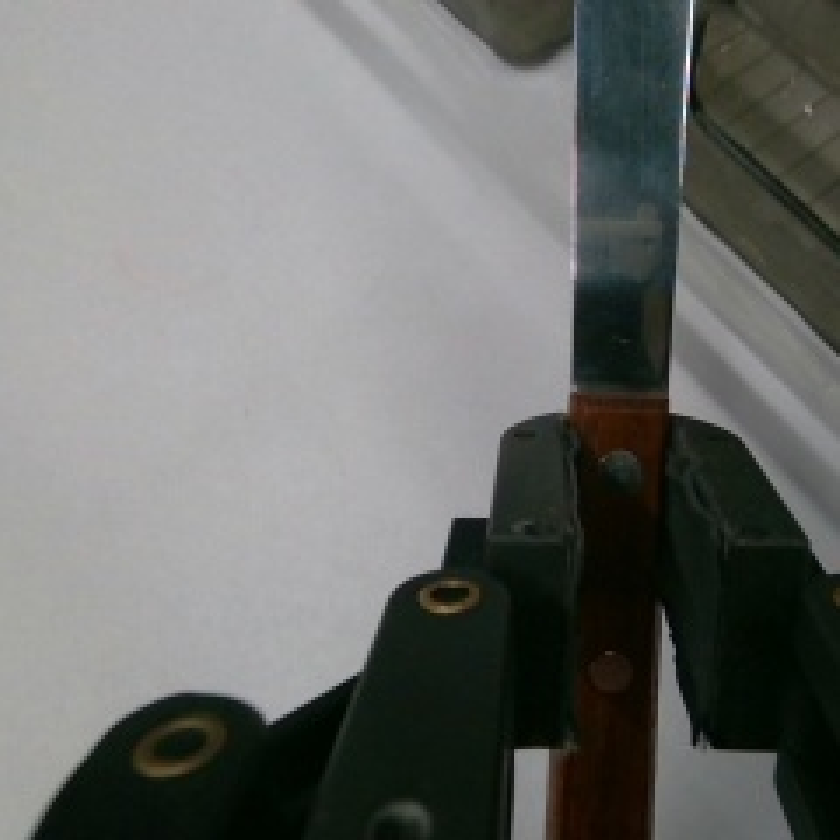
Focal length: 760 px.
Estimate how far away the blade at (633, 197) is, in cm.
8.2
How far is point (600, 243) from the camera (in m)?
0.081
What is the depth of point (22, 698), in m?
0.161
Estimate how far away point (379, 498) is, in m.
0.172
